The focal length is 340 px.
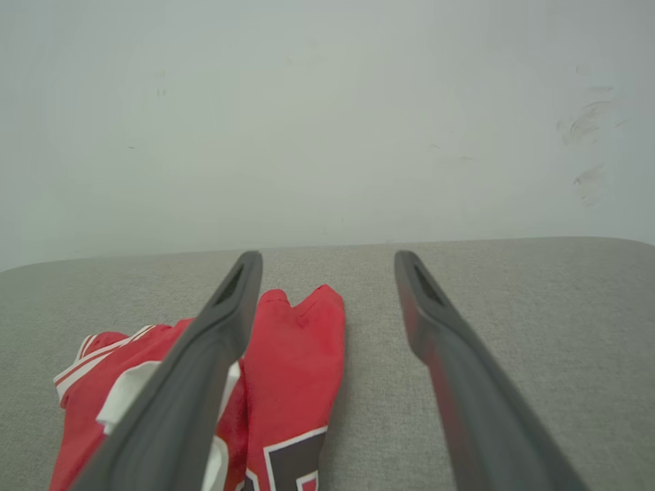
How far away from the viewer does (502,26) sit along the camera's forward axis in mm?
494

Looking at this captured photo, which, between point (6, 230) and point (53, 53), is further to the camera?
point (6, 230)

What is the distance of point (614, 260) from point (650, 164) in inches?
12.77

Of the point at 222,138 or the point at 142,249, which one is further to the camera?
the point at 142,249

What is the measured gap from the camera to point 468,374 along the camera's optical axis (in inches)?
2.63

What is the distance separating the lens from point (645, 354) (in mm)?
246

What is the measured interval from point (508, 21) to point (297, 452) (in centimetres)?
62.4

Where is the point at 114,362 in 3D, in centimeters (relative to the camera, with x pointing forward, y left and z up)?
(21.3, 13.9, -7.6)

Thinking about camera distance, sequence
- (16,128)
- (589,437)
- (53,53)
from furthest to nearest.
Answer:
(16,128) > (53,53) > (589,437)

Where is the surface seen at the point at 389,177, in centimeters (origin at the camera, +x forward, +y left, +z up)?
(62.7, -11.7, 12.9)

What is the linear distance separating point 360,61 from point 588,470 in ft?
1.889

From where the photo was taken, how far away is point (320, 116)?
1.949ft

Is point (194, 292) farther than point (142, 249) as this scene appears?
No

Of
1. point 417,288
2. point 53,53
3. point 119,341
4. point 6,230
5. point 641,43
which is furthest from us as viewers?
point 6,230

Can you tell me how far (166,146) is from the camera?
66.4cm

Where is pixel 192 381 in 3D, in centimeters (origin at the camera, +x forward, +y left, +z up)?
(6.7, 2.8, -2.8)

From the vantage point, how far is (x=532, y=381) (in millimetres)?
239

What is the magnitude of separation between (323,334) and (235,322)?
0.205 m

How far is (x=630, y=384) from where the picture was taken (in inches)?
8.91

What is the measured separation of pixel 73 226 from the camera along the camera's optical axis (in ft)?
2.608

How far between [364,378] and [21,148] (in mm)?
914

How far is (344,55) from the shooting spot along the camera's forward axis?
0.545m

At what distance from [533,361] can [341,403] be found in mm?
152
